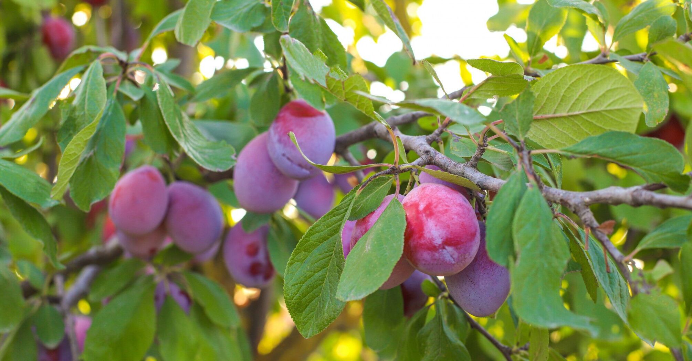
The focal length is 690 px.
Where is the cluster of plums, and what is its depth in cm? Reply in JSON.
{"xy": [439, 248], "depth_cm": 37.0}
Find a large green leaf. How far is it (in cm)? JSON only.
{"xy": [582, 104], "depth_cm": 37.1}
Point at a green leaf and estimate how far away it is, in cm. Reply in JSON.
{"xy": [544, 272], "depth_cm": 32.5}
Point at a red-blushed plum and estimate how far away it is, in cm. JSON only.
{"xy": [368, 224], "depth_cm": 39.8}
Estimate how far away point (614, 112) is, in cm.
36.4
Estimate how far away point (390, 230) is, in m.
0.36
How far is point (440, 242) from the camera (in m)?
0.37
